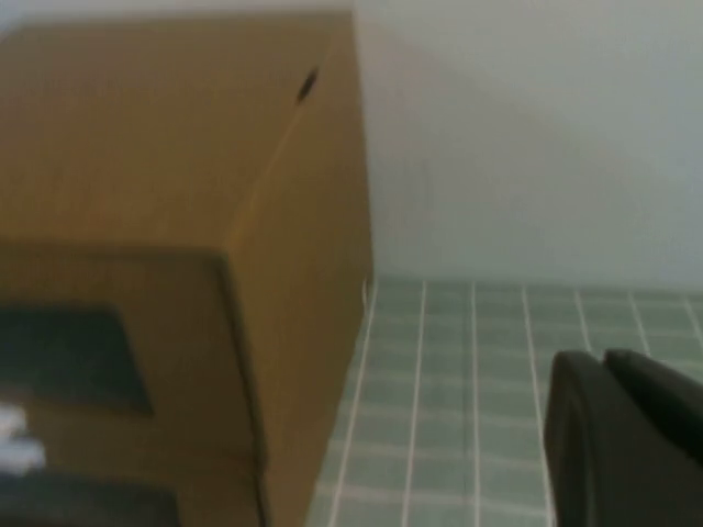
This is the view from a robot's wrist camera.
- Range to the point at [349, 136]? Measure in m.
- That's 0.518 m.
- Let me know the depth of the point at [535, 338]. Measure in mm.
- Roughly 591 mm.
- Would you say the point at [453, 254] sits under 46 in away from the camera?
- yes
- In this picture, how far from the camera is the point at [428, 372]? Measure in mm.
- That's 564 mm.
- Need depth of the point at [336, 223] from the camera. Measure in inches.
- 19.2 in, roughly.
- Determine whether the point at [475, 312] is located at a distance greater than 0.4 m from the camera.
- yes
